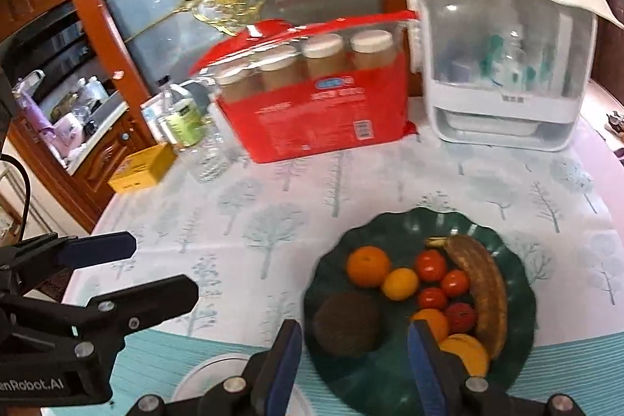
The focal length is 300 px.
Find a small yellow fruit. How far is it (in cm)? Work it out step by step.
Pixel: (401, 284)
Edges: (388, 297), (414, 271)
Size in the image = √((414 − 388)² + (297 − 271)²) = 37 px
Real size ≈ 3.7 cm
Distance = focal length × real size / size in the image = 300 × 3.7 / 37 = 30.0 cm
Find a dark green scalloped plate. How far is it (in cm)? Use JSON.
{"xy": [376, 383], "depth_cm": 26.6}
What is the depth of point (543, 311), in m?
0.278
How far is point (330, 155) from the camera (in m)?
0.487
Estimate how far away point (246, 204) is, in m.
0.456
